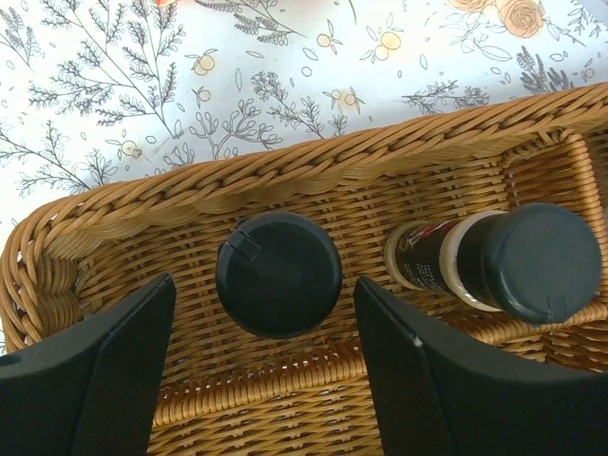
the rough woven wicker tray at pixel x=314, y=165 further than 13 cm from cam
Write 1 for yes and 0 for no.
1

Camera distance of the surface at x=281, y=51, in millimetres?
approximately 250 mm

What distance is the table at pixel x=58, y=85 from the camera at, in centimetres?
approximately 23.1 cm

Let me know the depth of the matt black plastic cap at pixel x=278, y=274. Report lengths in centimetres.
approximately 13.0 cm

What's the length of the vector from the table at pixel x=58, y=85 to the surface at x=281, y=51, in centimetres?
approximately 13.5 cm

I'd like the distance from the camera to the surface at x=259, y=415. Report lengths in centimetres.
approximately 22.7 cm

